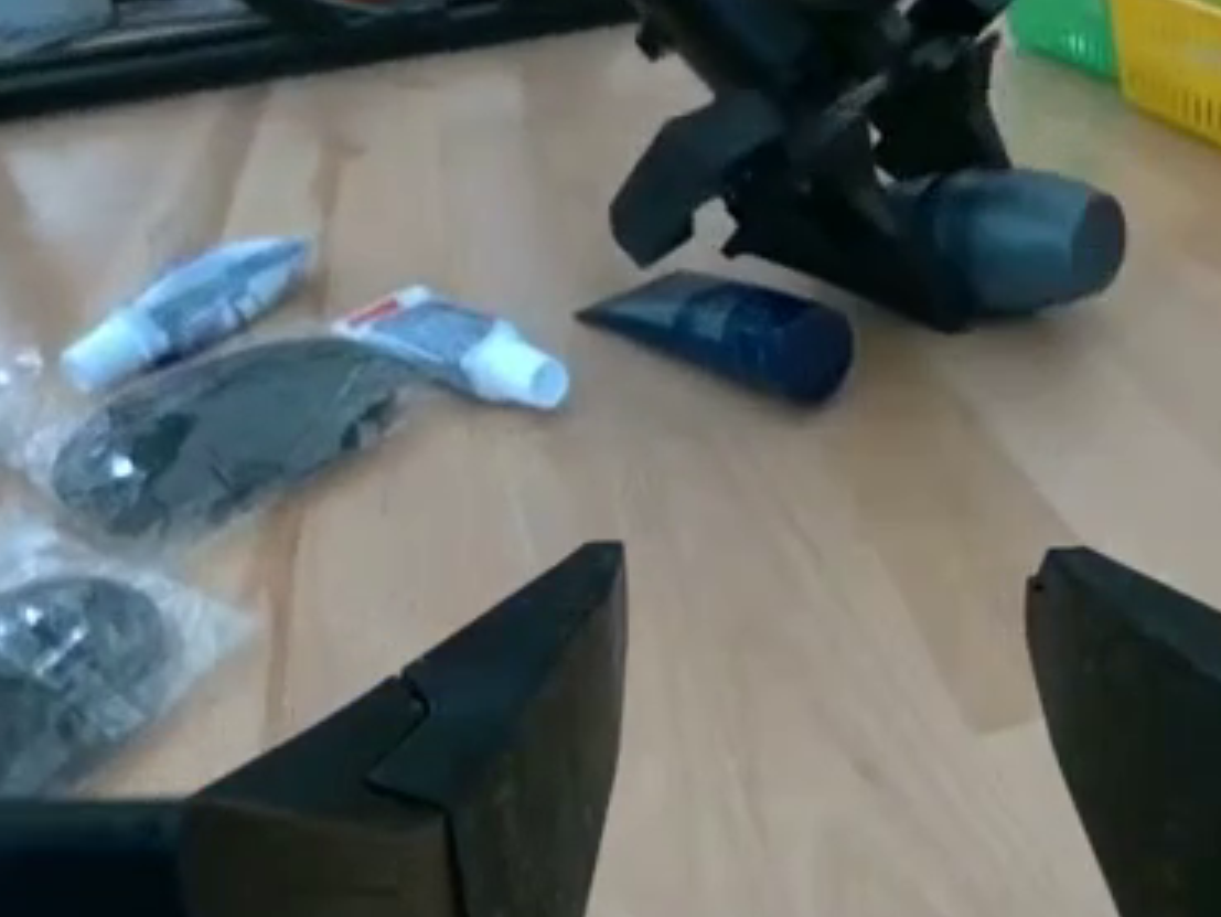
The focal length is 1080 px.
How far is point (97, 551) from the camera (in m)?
0.291
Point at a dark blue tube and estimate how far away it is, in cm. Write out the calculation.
Location: (716, 339)
Opposite edges: (704, 369), (734, 281)
Apparent size = √((734 - 704)² + (369 - 281)²) = 93 px
Real size ≈ 2.9 cm
Distance = focal length · real size / apparent size = 1080 · 2.9 / 93 = 33.7 cm
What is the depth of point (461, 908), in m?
0.061
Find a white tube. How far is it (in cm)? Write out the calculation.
Location: (445, 349)
Opposite edges: (440, 385), (472, 308)
Apparent size = √((472 - 440)² + (385 - 308)²) = 83 px
Real size ≈ 2.7 cm
Distance = focal length · real size / apparent size = 1080 · 2.7 / 83 = 35.1 cm
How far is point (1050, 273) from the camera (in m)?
0.323
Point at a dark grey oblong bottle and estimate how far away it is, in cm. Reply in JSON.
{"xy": [1030, 243], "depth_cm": 32.4}
